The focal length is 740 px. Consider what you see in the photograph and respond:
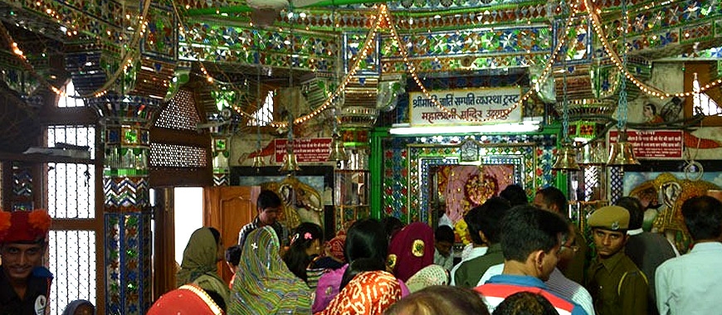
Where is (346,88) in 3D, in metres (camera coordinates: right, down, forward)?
(-0.16, -0.78, 8.24)

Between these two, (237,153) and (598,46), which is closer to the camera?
(598,46)

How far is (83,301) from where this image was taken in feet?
13.2

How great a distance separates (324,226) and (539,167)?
278 centimetres

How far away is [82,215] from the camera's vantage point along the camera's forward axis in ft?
23.4

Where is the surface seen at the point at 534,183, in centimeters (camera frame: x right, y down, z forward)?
(211, 32, 900)

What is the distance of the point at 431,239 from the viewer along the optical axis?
4.78 metres

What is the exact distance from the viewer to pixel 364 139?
351 inches

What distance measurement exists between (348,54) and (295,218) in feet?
6.66

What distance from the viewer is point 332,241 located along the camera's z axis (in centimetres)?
510

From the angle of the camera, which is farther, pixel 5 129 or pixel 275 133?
pixel 275 133

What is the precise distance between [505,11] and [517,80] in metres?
1.14

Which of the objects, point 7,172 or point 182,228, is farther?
point 182,228

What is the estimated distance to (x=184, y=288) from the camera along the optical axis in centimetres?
302

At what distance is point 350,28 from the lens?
8.16 m

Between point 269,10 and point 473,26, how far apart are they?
10.1 ft

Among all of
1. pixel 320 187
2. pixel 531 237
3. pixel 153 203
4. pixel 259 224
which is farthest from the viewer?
pixel 320 187

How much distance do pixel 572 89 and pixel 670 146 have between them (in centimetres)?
152

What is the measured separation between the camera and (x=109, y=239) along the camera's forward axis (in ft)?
22.2

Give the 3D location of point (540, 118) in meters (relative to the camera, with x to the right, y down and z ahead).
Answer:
(2.14, -0.47, 8.79)

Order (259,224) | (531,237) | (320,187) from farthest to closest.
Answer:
1. (320,187)
2. (259,224)
3. (531,237)

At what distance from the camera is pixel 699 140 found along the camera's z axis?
26.8 ft

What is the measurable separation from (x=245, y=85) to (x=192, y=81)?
2.10 ft
